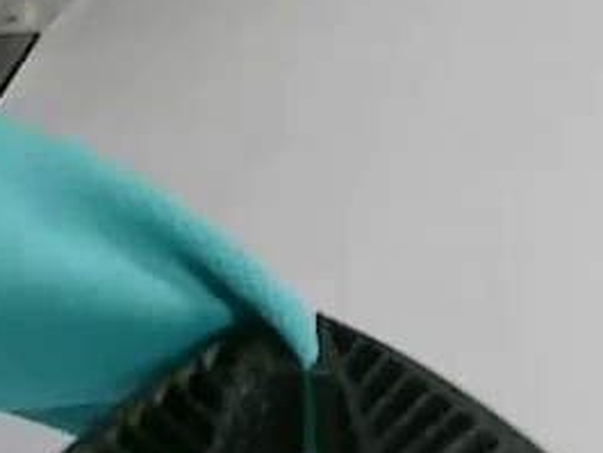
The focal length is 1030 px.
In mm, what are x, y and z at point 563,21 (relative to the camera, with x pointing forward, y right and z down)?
(965, 249, -195)

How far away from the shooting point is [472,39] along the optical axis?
0.989 metres

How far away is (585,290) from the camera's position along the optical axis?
2.386 feet

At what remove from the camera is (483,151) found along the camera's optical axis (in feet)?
2.850

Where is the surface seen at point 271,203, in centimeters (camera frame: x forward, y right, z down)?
(89.5, -2.5, -2.0)

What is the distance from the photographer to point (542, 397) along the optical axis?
0.673 m

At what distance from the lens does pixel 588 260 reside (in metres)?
0.748

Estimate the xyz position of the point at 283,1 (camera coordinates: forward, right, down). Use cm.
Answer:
(113.6, -2.0, -24.8)

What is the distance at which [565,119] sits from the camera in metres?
0.866

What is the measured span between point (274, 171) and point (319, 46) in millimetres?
193

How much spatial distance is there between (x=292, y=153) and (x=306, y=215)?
8.8 centimetres

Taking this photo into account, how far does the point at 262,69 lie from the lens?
105.1cm

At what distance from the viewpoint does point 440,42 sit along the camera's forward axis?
100.1 centimetres

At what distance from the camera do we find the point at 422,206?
2.763 ft
